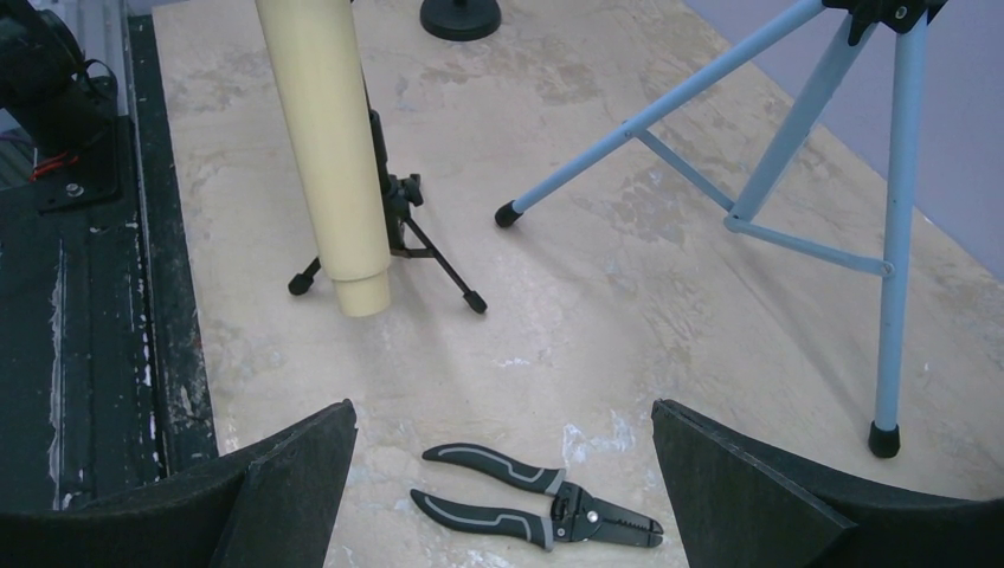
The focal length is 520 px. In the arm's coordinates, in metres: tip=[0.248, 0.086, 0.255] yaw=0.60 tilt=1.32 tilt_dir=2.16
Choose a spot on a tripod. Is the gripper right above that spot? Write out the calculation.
Tripod: pixel (399, 189)
Where the gripper would land: (491, 542)
Offset right in the picture ≈ -0.076 m
Offset up in the picture ≈ 0.240 m
Picture right, in the arm's axes = (cos(yaw), sin(yaw)) = (cos(0.60), sin(0.60)) = (0.825, 0.565)
Picture up, in the arm's axes = (-sin(yaw), cos(yaw)) = (-0.565, 0.825)
Move = offset right · picture right + offset up · picture up = -0.076 · (0.825, 0.565) + 0.240 · (-0.565, 0.825) = (-0.198, 0.155) m
Target = tip + move = (0.248, 0.086) + (-0.198, 0.155) = (0.050, 0.241) m
Distance to move = √((-0.198)² + 0.155²) = 0.251 m
Lined up (within 0.02 m)? 0.251 ≥ 0.02, so no
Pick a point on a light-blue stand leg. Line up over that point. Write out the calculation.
Light-blue stand leg: pixel (911, 42)
Where the gripper would land: (491, 542)
Offset right in the picture ≈ 0.227 m
Offset up in the picture ≈ 0.219 m
Picture right, in the arm's axes = (cos(yaw), sin(yaw)) = (cos(0.60), sin(0.60)) = (0.825, 0.565)
Picture up, in the arm's axes = (-sin(yaw), cos(yaw)) = (-0.565, 0.825)
Move = offset right · picture right + offset up · picture up = 0.227 · (0.825, 0.565) + 0.219 · (-0.565, 0.825) = (0.064, 0.309) m
Target = tip + move = (0.248, 0.086) + (0.064, 0.309) = (0.312, 0.395) m
Distance to move = √(0.064² + 0.309²) = 0.316 m
Lined up before moving (within 0.02 m)? 0.316 ≥ 0.02, so no
